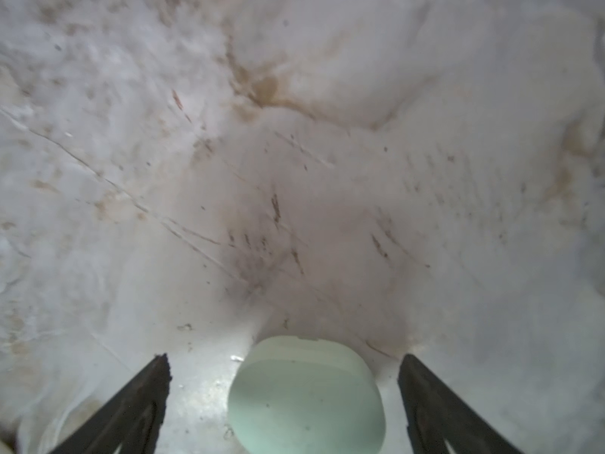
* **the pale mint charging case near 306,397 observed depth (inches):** 3.7
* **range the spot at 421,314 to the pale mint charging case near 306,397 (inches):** 2.3
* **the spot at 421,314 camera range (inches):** 4.4
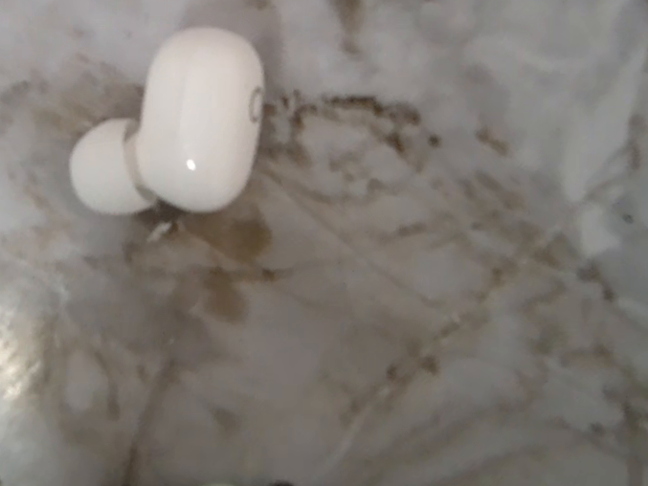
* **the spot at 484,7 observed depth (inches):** 3.6
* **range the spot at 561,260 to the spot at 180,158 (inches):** 2.3
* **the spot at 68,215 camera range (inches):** 3.4
